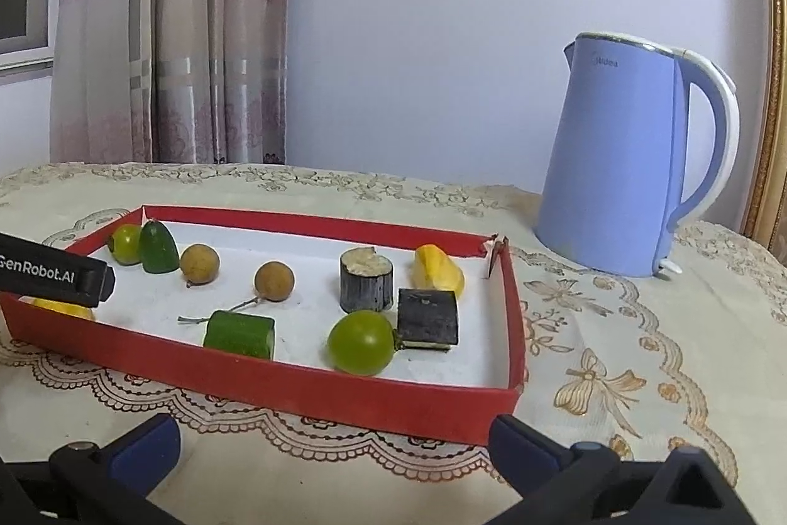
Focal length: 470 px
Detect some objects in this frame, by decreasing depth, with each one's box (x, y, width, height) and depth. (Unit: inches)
blue electric kettle: [536, 33, 203, 244]; 15.1 in
green tomato: [107, 224, 34, 42]; 14.0 in
green cucumber piece: [139, 220, 40, 54]; 13.6 in
yellow pepper piece: [412, 244, 53, 55]; 12.5 in
green tomato: [327, 309, 68, 67]; 9.4 in
green cucumber piece: [203, 311, 72, 49]; 9.1 in

